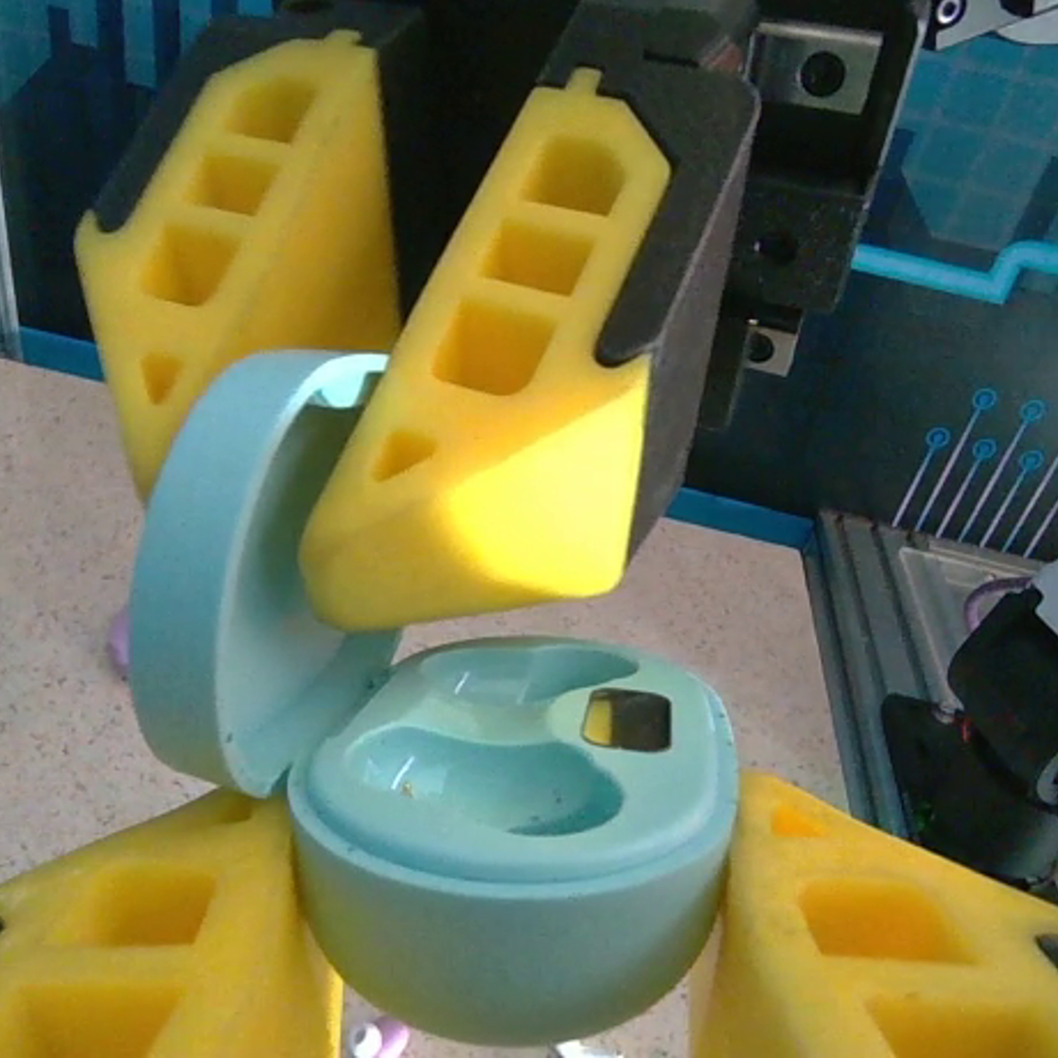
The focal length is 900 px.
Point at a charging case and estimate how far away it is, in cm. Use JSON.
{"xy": [514, 806], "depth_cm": 7.6}
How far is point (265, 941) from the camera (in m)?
0.062
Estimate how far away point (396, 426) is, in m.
0.085
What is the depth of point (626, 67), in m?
0.099
